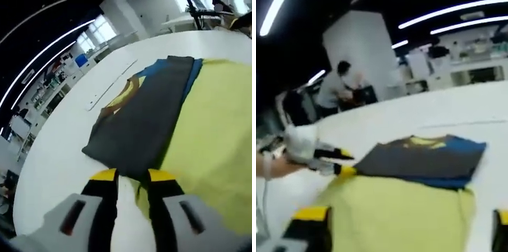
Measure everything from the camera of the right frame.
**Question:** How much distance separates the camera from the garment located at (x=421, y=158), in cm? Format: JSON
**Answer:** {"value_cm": 36.6}

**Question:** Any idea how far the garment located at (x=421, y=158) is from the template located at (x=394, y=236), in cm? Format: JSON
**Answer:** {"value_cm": 20.3}

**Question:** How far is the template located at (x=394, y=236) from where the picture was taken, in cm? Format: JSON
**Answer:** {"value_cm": 20.0}

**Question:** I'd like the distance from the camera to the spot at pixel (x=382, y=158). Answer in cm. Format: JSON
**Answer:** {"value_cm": 44.4}

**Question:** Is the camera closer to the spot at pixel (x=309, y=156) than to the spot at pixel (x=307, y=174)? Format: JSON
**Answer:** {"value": true}

